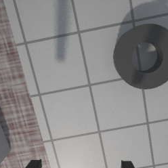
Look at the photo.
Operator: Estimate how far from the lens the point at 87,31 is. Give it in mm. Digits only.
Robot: 210
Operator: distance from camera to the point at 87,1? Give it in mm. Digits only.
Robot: 203
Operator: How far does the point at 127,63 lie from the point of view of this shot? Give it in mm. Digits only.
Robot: 195
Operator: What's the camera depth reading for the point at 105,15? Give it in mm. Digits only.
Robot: 205
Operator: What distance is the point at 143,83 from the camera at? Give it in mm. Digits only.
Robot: 199
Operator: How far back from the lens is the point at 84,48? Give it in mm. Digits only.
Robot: 213
